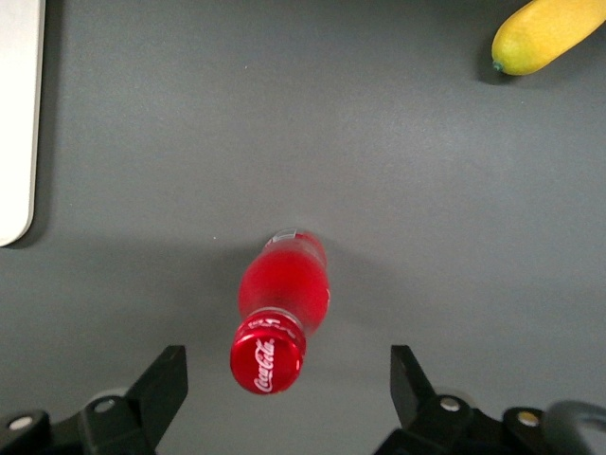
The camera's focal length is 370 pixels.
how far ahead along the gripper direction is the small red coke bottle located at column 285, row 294 11 mm ahead.
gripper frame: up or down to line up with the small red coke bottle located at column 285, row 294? Go up.
